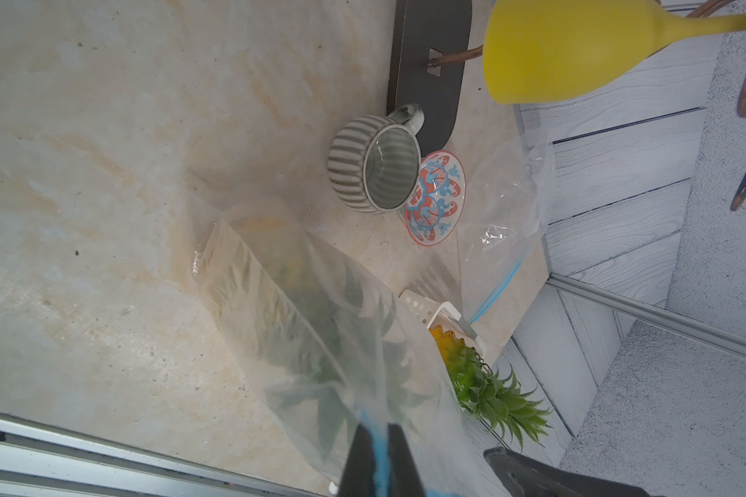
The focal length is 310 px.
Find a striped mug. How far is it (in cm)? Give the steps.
Position in the image: (385, 156)
Edge pixels: (329, 153), (420, 160)
Apparent size = √((420 − 329)² + (160 − 153)²) = 91 px
True size ≈ 10.5 cm
Depth = focal length × true size ÷ apparent size = 310 × 10.5 ÷ 91 = 35.8 cm
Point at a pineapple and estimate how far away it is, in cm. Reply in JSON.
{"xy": [492, 397], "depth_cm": 44.9}
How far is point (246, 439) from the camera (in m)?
0.415
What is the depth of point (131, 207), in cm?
27.2
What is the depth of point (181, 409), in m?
0.350
